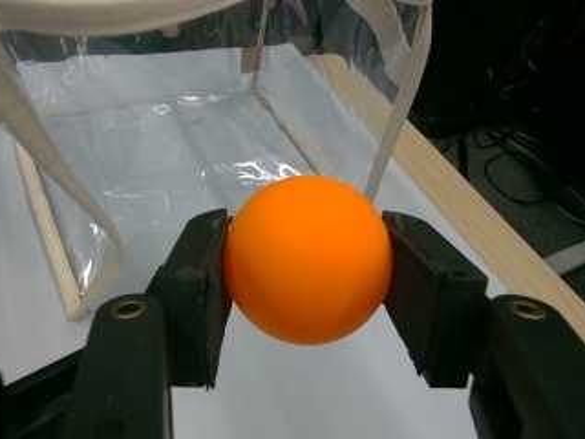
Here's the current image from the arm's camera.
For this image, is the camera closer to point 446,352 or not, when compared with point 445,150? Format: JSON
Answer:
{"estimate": true}
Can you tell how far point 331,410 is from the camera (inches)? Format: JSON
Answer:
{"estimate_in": 10.3}
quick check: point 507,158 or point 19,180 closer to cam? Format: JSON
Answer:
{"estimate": "point 19,180"}
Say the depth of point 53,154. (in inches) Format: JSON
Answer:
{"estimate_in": 5.8}
